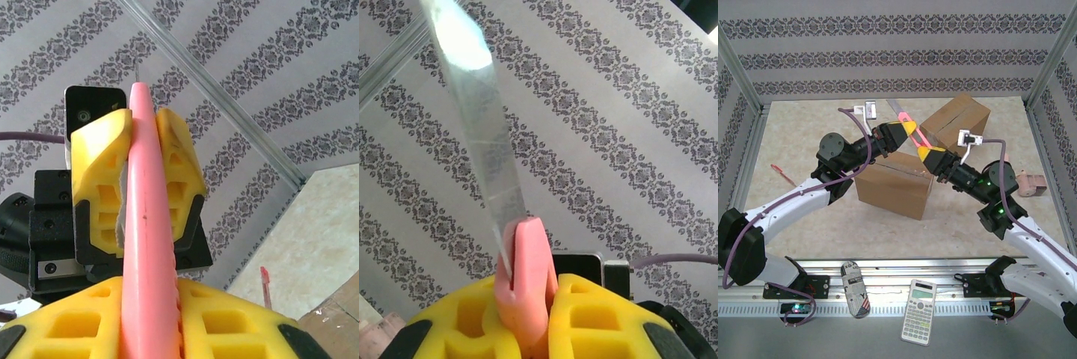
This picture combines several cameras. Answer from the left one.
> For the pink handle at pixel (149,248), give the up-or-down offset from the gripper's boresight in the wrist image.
1.0 inches up
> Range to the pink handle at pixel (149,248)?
3.0 inches
